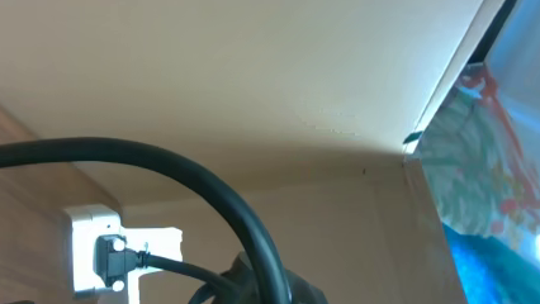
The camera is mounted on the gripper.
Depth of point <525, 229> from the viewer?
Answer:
2.448 m.
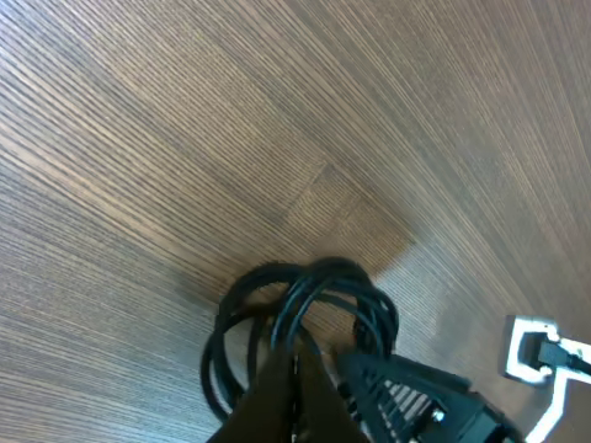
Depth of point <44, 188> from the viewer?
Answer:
0.177 m.
